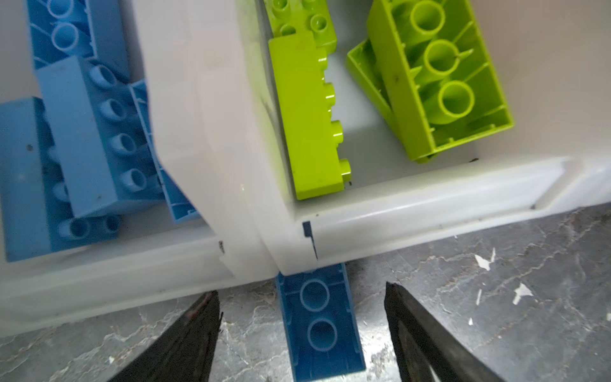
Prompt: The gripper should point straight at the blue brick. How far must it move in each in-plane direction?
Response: Approximately 7 millimetres to the right and 10 millimetres down.

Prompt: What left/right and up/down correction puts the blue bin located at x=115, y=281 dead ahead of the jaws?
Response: Correction is 67 millimetres to the left and 23 millimetres up.

